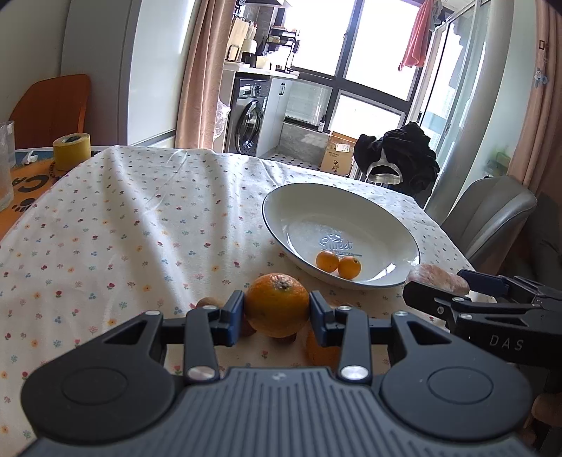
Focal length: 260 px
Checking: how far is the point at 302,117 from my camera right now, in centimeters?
The depth is 276.4 centimeters.

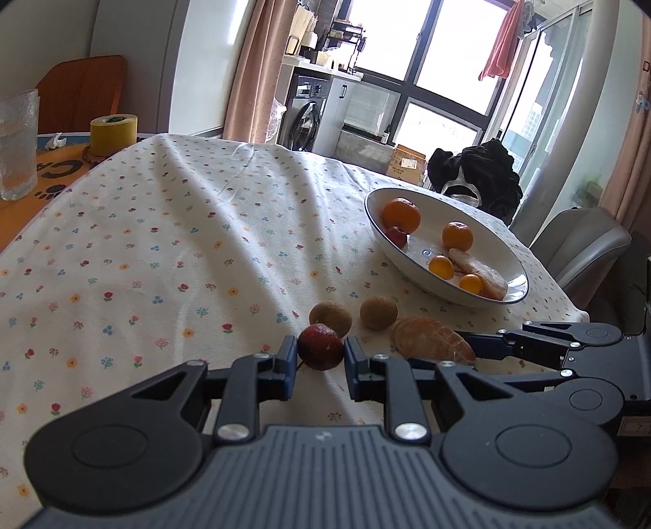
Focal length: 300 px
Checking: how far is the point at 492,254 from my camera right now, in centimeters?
The depth is 34.5 centimeters.

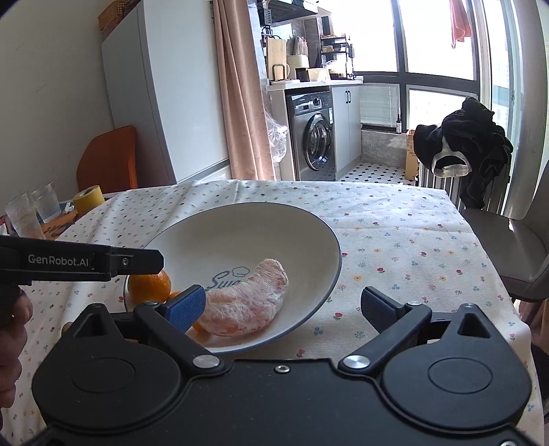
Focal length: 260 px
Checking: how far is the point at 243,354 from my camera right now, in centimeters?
The depth is 18.0 centimeters.

